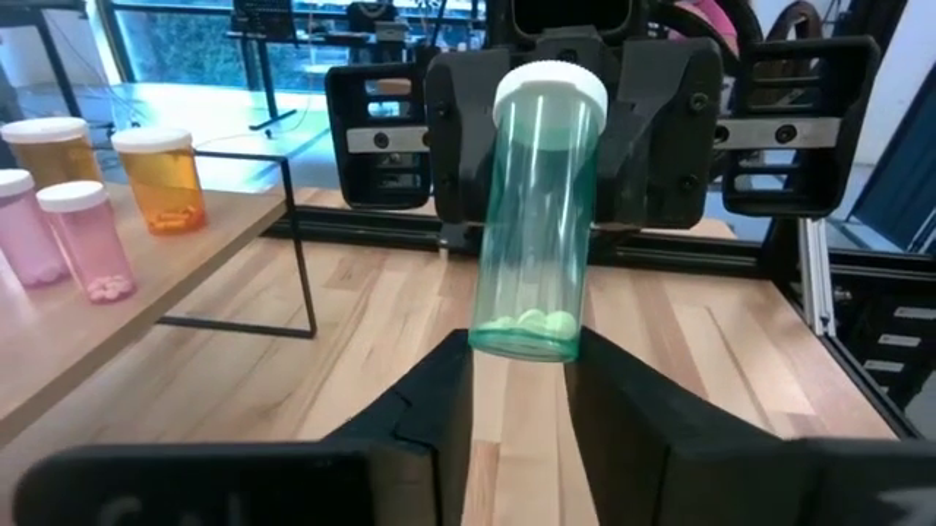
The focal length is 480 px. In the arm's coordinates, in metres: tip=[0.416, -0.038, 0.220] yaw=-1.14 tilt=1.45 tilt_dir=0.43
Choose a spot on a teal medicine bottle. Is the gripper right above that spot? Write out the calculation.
Teal medicine bottle: at (550, 100)
Spot straight below the gripper: (516, 350)
Offset right in the picture ~ 0.003 m
Offset up in the picture ~ 0.018 m
Picture right, in the arm's axes = (cos(yaw), sin(yaw)) = (cos(-1.14), sin(-1.14)) = (0.418, -0.909)
Picture up, in the arm's axes = (-sin(yaw), cos(yaw)) = (0.909, 0.418)
Move = offset right * picture right + offset up * picture up = 0.003 * (0.418, -0.909) + 0.018 * (0.909, 0.418) = (0.018, 0.005) m
New position = tip + move = (0.416, -0.038) + (0.018, 0.005) = (0.434, -0.033) m
Length of the move = sqrt(0.018**2 + 0.005**2) = 0.019 m
Lined up (within 0.02 m)? 0.019 < 0.02, so yes
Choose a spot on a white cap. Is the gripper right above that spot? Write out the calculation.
White cap: at (76, 196)
Spot straight below the gripper: (516, 350)
Offset right in the picture ~ -0.206 m
Offset up in the picture ~ 0.132 m
Picture right, in the arm's axes = (cos(yaw), sin(yaw)) = (cos(-1.14), sin(-1.14)) = (0.418, -0.909)
Picture up, in the arm's axes = (-sin(yaw), cos(yaw)) = (0.909, 0.418)
Move = offset right * picture right + offset up * picture up = -0.206 * (0.418, -0.909) + 0.132 * (0.909, 0.418) = (0.034, 0.242) m
New position = tip + move = (0.416, -0.038) + (0.034, 0.242) = (0.450, 0.204) m
Length of the move = sqrt(0.034**2 + 0.242**2) = 0.244 m
Lined up (within 0.02 m)? 0.244 >= 0.02, so no
